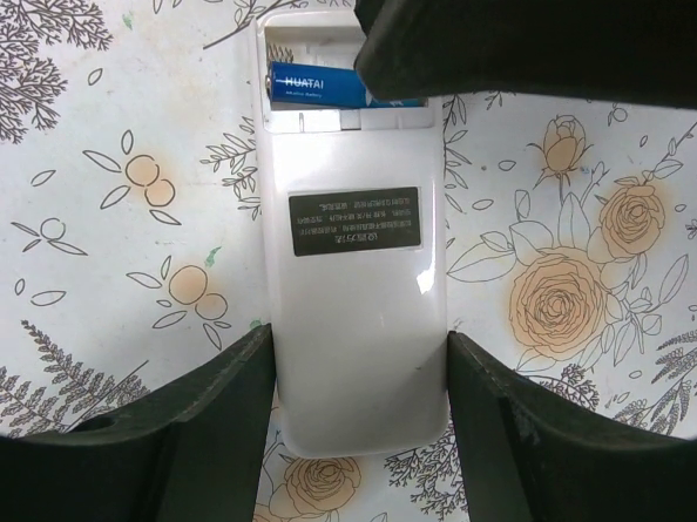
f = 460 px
- How far apart are the fingertips and the battery?
(a) 7.8 cm
(b) 3.9 cm
- (a) 7.8 cm
- What's the approach distance from the fingertips to the black label?
(a) 5.0 cm
(b) 1.8 cm
(c) 3.0 cm
- (b) 1.8 cm
- How far across, left or right, is the black label from the jaws?
- Right by 0.3 cm
